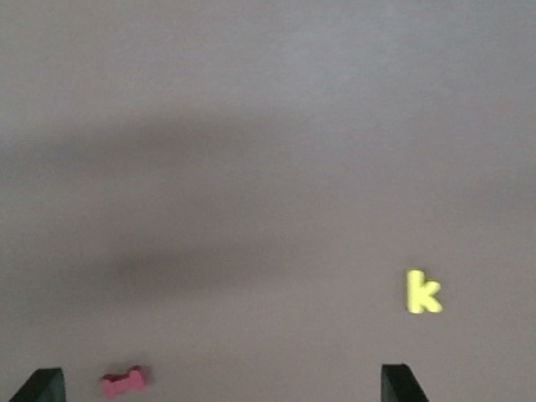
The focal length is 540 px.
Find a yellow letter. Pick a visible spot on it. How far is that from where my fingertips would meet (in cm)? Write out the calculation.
Where the fingertips would meet: at (225, 373), depth ≈ 16.4 cm
Yellow letter: at (421, 290), depth ≈ 39.4 cm
Forward = object depth − fingertip depth = 39.4 − 16.4 = 23.0 cm
Right of the fingertips ≈ 13.0 cm
Down from the fingertips ≈ 2.3 cm
Total distance = √(forward² + right² + down²) = √(23.0² + 13.0² + 2.3²) = 26.5 cm
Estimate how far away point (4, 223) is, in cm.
38.9
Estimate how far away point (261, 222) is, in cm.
39.2
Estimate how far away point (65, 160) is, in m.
0.383
